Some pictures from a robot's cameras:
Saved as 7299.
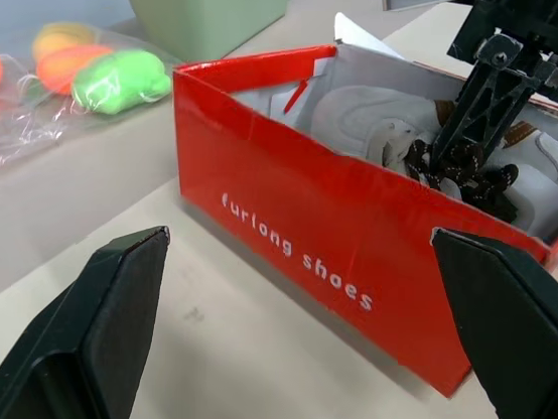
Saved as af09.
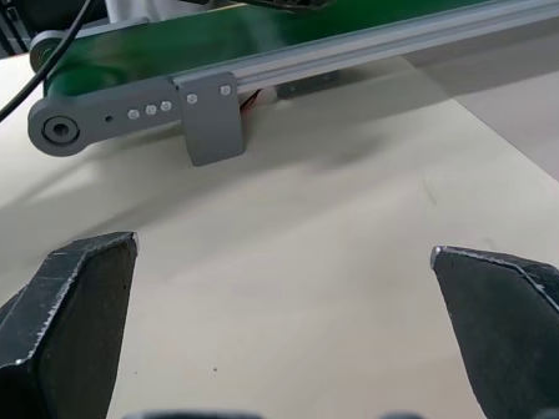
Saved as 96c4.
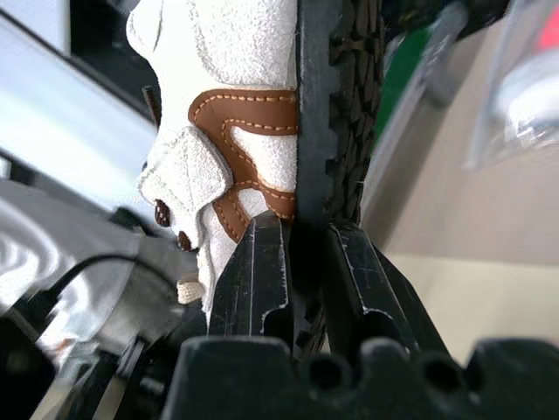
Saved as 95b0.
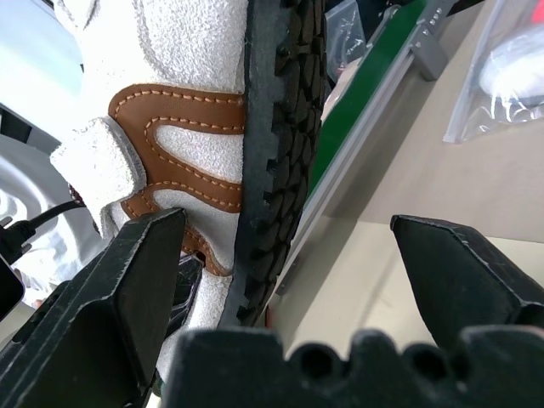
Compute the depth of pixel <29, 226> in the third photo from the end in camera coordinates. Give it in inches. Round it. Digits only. 12
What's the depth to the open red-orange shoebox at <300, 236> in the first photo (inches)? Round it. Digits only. 8
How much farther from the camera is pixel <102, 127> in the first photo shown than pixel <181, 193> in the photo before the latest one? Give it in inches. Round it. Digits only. 10
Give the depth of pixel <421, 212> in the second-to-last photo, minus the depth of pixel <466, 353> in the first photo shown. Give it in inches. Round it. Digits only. 12
